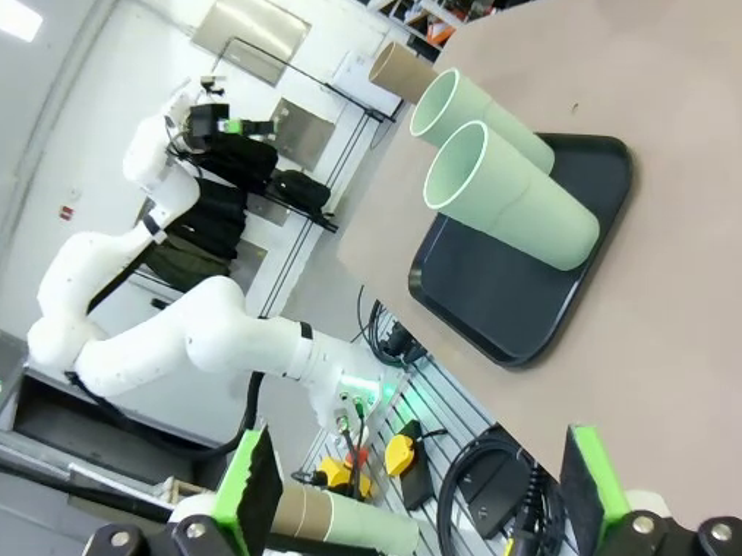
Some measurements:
Turned upside down by a half turn, would the image show the tray near (521, 277) in its left half?
(a) yes (b) no
a
Does the part of the tray near (521, 277) fall inside the left half of the frame?
(a) no (b) yes
a
